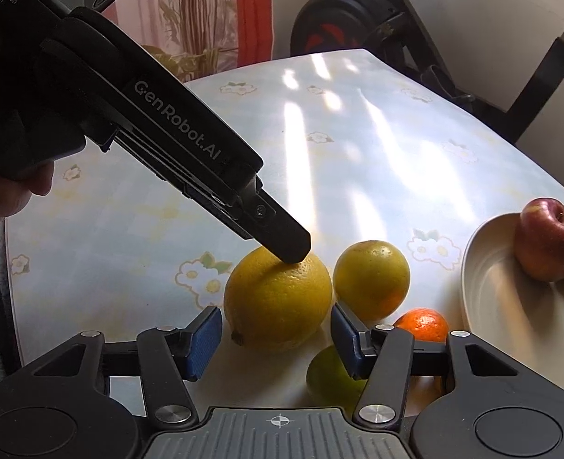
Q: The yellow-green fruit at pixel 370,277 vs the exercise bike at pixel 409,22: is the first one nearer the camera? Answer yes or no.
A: yes
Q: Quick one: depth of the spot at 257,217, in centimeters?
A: 13.6 centimeters
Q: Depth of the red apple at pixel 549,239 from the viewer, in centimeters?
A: 19.0 centimeters
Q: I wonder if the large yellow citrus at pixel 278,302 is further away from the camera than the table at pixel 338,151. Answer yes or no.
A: no
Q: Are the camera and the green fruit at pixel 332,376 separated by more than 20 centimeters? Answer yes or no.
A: no
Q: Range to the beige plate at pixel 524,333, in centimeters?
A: 19.2 centimeters
